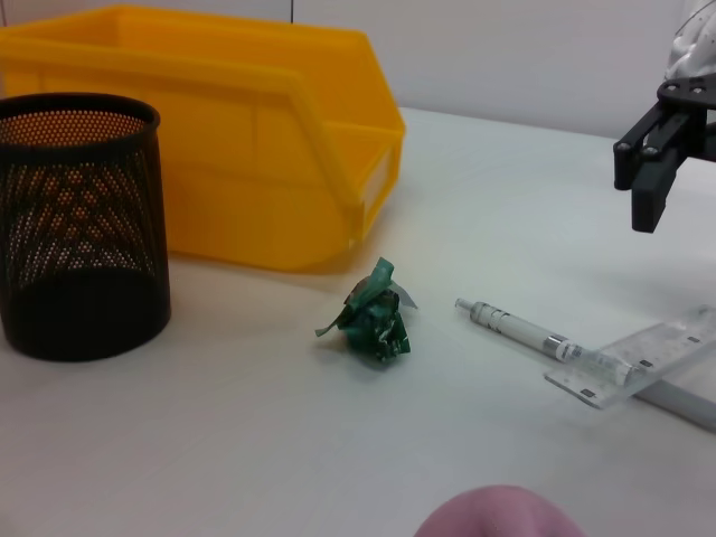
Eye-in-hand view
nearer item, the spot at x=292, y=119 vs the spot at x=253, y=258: The spot at x=292, y=119.
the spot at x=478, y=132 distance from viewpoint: 28 inches.
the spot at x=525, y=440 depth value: 11 inches.
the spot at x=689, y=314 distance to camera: 16 inches.
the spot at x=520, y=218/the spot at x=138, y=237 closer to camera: The spot at x=138, y=237.
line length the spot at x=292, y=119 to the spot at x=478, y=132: 16 inches.
